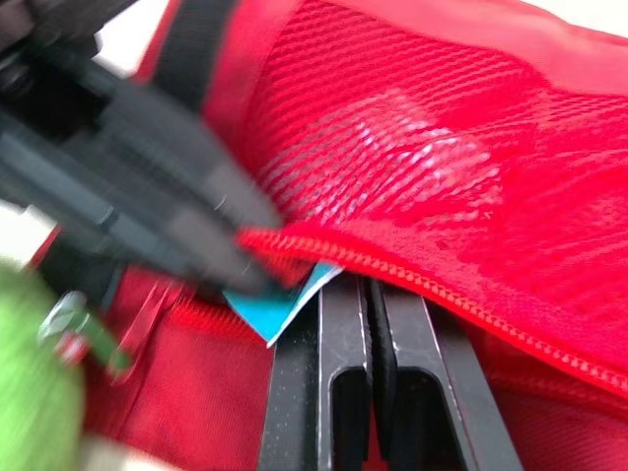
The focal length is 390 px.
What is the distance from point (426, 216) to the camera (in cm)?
9.9

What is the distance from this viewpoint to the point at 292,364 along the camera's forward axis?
0.061 metres

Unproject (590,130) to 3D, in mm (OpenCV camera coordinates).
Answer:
(87, -33, 120)

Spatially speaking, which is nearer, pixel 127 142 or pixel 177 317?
pixel 127 142

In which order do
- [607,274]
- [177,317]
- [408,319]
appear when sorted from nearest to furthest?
[408,319], [607,274], [177,317]

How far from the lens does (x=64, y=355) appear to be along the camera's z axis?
94 mm

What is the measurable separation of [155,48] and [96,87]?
7.1cm

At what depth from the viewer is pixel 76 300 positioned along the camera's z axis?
0.097 meters

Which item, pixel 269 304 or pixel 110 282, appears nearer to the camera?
pixel 269 304

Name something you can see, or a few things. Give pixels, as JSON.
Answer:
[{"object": "teal packet", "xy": [285, 306]}]

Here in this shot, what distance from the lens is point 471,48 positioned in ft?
0.442

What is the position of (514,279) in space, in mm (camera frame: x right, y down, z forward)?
(47, 10, 90)

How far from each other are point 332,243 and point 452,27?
0.378ft

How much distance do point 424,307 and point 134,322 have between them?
0.083 meters

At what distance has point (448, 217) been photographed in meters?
0.101

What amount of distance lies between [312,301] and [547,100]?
11.3 centimetres

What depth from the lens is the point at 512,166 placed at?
0.112 meters

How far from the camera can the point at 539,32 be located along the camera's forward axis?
143 millimetres
